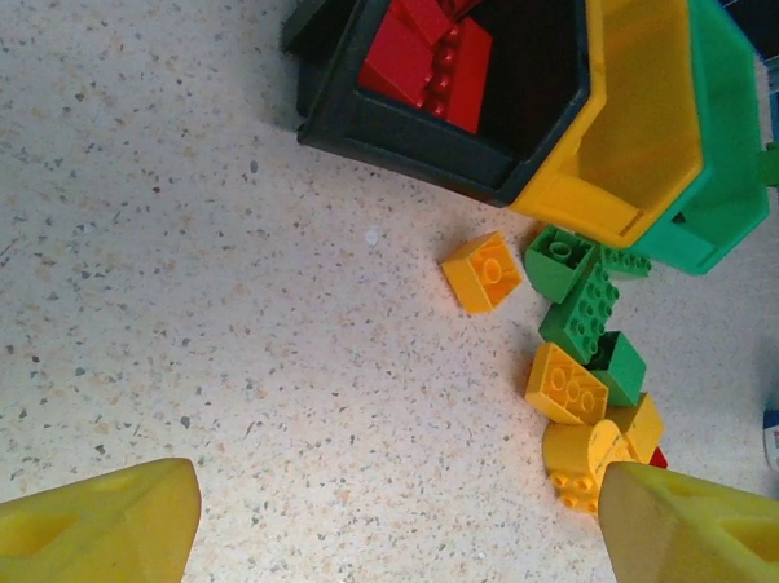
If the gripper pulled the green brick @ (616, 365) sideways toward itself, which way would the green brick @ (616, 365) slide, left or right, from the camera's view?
Left.
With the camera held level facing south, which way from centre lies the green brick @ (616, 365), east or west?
West.
